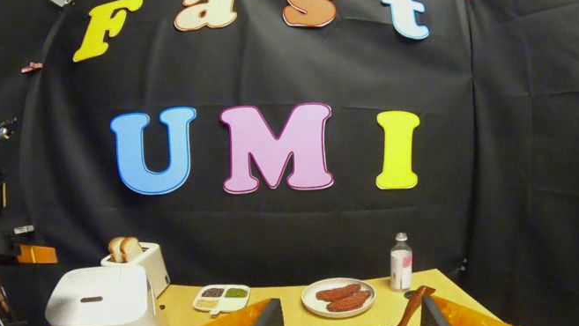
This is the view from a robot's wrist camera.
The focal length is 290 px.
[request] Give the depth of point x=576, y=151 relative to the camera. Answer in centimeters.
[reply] 53.3 centimeters
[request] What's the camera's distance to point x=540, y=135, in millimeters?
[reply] 674 millimeters
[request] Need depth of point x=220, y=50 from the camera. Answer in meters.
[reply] 0.893 meters
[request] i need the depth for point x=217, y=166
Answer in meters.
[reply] 0.891 meters
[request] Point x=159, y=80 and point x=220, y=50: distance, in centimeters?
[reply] 24.2 centimeters
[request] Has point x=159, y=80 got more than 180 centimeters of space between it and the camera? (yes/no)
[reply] No
